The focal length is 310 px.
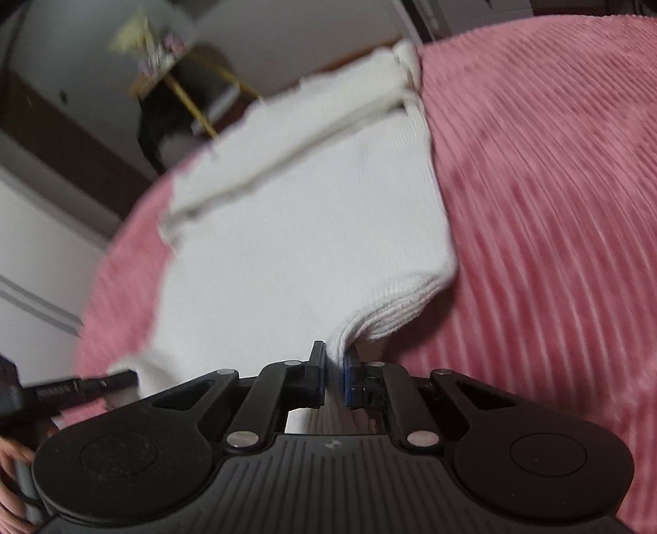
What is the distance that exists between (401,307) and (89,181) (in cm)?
327.3

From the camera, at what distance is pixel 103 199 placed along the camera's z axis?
7.870 feet

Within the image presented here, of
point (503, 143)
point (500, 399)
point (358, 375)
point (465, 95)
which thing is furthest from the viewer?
point (465, 95)

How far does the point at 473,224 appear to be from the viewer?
0.17 metres

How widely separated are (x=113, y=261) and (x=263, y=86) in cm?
156.2

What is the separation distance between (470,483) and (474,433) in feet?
0.05

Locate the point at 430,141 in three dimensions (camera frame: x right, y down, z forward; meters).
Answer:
(0.074, -0.104, 0.211)

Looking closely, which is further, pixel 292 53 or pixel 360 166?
pixel 292 53

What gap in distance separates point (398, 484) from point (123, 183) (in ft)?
10.09

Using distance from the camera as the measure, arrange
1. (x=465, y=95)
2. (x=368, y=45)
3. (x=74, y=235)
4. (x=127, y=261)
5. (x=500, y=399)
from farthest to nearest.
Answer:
(x=368, y=45), (x=74, y=235), (x=127, y=261), (x=465, y=95), (x=500, y=399)

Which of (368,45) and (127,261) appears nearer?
(127,261)

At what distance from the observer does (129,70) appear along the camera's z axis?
4.427 ft

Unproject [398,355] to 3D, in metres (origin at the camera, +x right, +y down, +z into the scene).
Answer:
(0.036, 0.043, 0.167)

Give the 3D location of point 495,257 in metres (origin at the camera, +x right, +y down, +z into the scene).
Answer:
(0.093, -0.012, 0.160)

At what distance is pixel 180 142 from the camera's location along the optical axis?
1.59 meters

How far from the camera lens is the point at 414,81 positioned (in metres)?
0.27

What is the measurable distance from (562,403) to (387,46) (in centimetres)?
184.5

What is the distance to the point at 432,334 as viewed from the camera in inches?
6.58

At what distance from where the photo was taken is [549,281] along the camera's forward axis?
138 millimetres

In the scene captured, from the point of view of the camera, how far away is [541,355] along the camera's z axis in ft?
0.42

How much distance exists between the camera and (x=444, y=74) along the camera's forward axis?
0.26 metres

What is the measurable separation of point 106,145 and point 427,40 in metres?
2.52

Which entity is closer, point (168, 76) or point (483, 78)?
point (483, 78)
